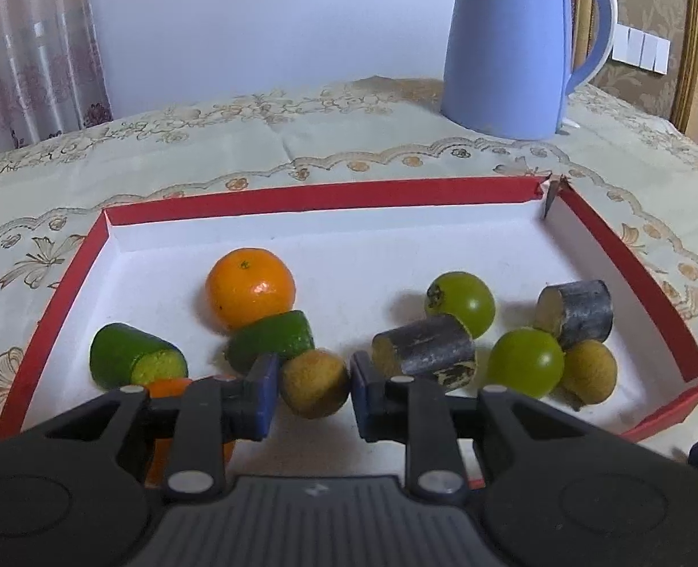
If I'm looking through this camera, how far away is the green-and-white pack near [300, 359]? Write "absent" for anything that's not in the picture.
absent
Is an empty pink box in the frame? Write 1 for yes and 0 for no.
0
Find a small brown fruit and give the pixel. Write "absent" for anything that's not in the picture.
[314, 380]
